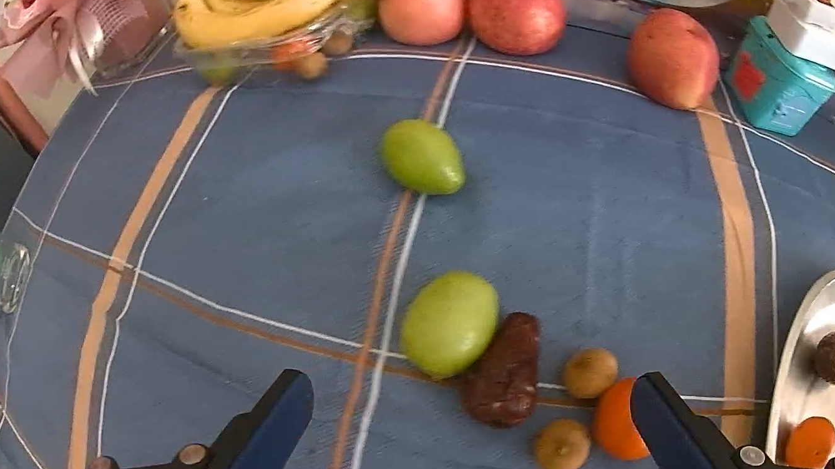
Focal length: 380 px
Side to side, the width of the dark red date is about 3.1 centimeters.
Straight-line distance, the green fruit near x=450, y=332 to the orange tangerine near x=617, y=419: 8.4 centimeters.
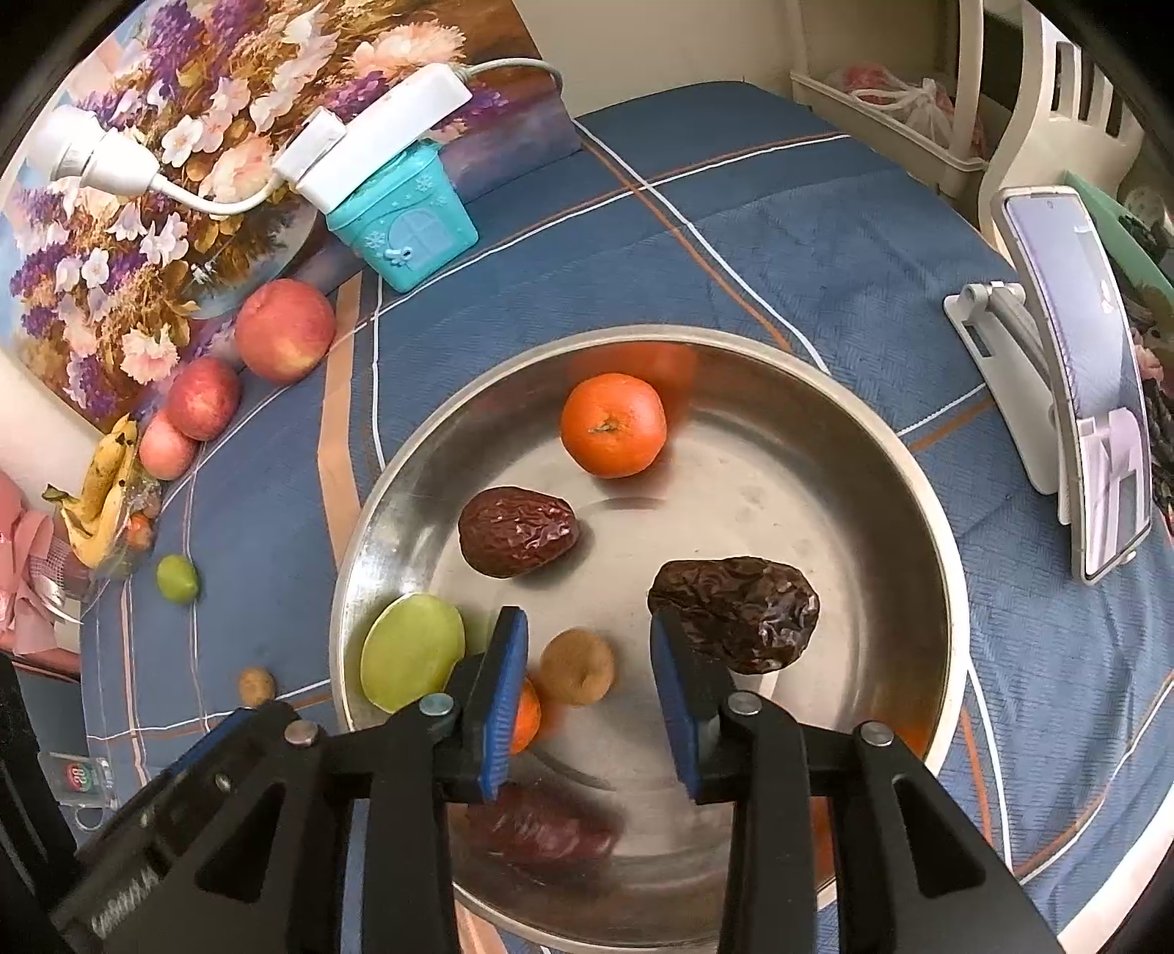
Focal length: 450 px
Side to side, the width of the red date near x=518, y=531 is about 4.5 centimeters.
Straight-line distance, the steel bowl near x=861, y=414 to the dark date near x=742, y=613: 7.8 centimeters.
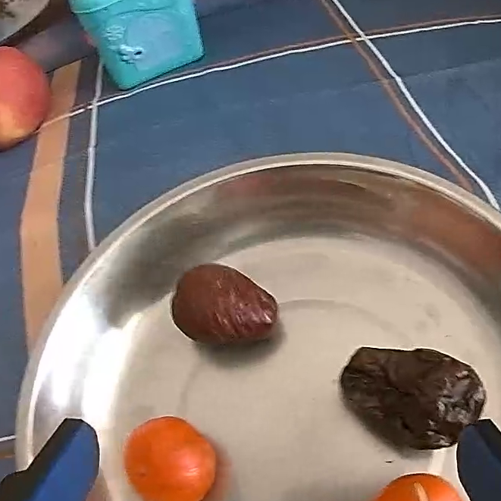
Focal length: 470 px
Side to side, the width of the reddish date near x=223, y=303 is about 4.5 centimeters.
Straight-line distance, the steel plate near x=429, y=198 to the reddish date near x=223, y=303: 10.1 centimeters.
